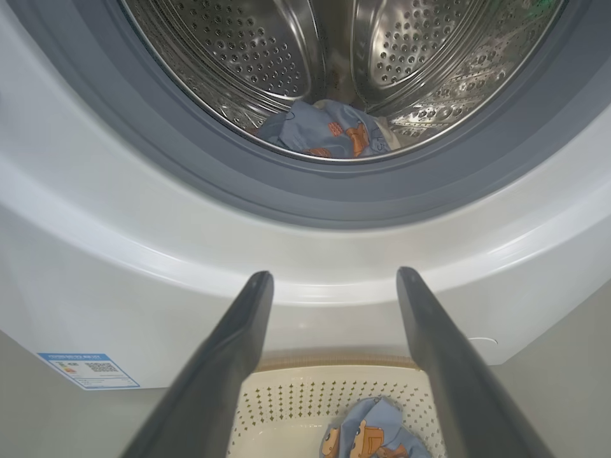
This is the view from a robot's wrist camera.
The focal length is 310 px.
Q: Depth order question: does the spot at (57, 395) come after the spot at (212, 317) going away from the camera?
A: yes
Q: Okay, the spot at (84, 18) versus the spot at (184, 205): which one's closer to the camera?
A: spot at (84, 18)
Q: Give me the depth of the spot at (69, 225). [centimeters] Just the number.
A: 20.8
